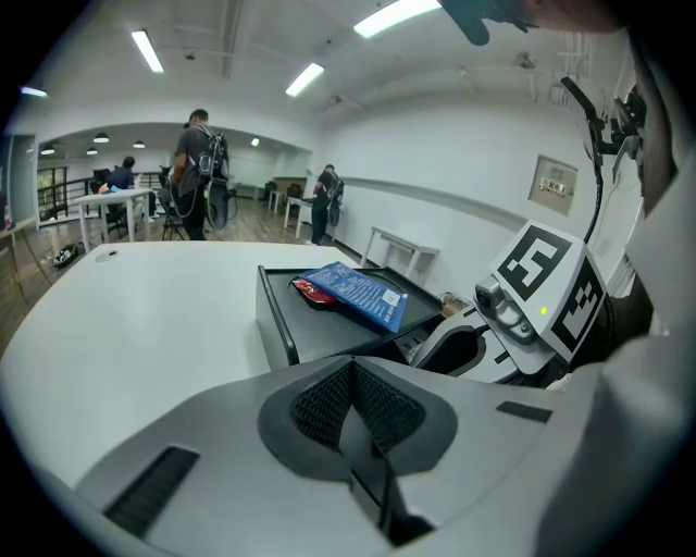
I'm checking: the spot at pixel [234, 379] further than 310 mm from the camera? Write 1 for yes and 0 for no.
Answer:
0
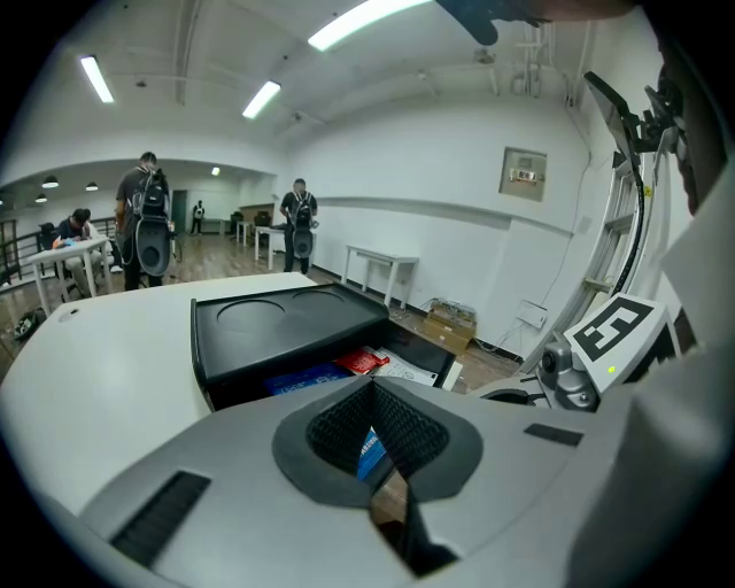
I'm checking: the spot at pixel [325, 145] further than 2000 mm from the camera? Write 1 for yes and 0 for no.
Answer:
1
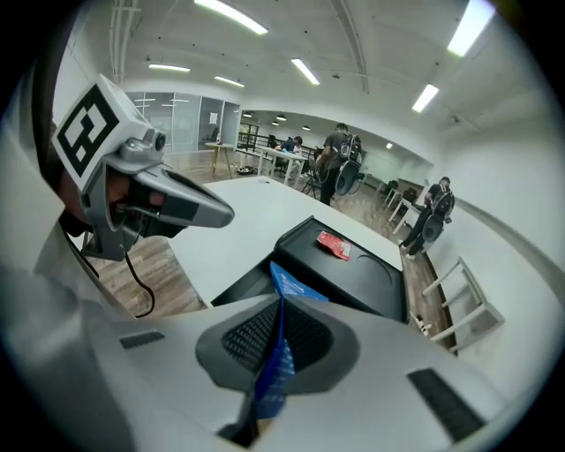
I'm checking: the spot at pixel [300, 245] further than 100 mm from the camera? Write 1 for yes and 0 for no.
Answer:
1
